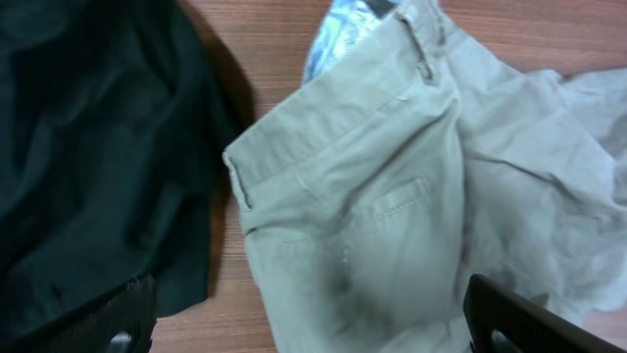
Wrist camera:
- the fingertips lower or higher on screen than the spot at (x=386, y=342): higher
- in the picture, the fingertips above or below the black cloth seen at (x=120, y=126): below
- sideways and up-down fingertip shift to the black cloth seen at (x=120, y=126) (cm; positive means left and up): 13.0, 0.9
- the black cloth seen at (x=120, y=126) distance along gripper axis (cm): 13.6
